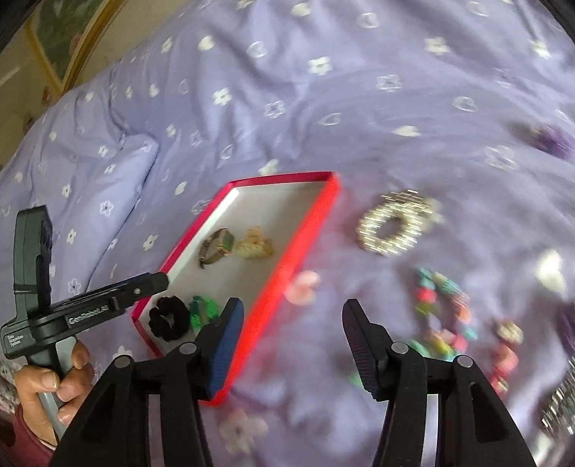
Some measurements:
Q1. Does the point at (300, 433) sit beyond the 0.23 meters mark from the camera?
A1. No

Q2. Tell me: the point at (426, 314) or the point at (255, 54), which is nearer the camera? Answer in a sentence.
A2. The point at (426, 314) is closest.

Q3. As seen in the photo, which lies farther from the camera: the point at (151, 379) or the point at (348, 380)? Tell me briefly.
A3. The point at (348, 380), I'd say.

